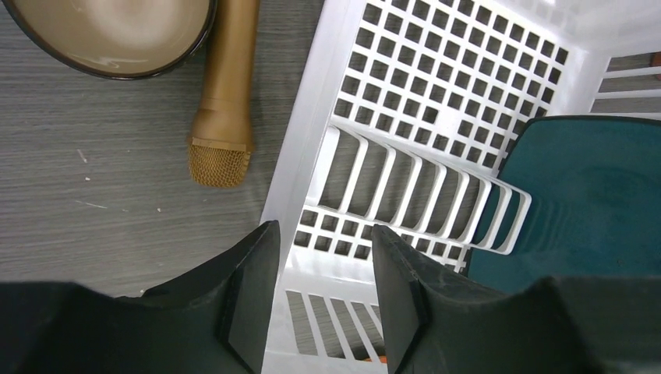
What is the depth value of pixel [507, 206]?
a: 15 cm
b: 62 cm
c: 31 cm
c: 31 cm
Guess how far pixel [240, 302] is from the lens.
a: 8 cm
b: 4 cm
a: 8 cm
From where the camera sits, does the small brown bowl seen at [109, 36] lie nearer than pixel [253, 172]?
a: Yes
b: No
a: Yes
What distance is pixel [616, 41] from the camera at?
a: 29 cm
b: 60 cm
a: 29 cm
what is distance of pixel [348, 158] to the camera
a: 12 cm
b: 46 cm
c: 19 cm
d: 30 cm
d: 30 cm
